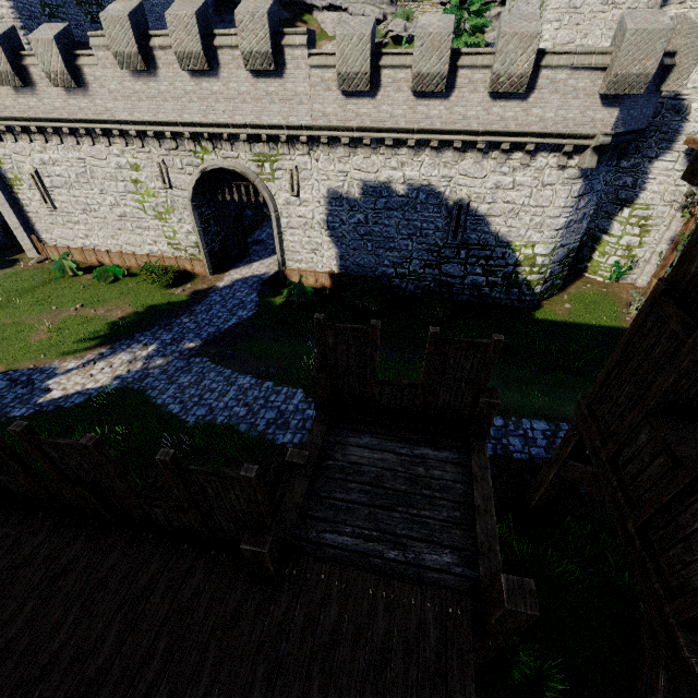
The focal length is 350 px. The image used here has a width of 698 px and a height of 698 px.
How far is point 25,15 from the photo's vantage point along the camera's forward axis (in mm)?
21531

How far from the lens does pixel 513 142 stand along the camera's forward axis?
14.7m

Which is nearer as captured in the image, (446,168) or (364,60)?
(364,60)

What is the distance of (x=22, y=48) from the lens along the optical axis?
16703 mm

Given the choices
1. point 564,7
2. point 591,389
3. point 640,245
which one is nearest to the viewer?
point 591,389

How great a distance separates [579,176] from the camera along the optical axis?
15430mm

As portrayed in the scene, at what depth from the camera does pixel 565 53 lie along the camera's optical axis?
12766mm

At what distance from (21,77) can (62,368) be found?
14253 mm

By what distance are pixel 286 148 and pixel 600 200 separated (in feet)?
59.6

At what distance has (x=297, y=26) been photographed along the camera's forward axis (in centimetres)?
4222

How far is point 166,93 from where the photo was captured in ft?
52.9

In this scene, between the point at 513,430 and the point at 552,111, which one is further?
the point at 552,111

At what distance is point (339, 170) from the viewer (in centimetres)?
1719

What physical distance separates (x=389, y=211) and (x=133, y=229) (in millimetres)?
15958

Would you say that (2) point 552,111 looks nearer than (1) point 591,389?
No

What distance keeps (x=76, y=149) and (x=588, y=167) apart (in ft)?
84.4

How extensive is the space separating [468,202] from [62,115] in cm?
2088

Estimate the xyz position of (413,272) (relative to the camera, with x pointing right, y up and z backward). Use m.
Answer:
(3.66, 4.34, -19.69)

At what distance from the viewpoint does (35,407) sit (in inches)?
545

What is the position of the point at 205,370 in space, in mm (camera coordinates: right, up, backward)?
(-6215, -922, -15125)

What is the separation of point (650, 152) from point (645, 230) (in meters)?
4.05

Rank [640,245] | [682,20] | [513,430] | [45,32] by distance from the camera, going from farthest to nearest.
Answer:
[640,245] > [45,32] > [682,20] > [513,430]

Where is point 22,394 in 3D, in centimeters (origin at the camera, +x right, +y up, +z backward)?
(-1348, -187, -1441)
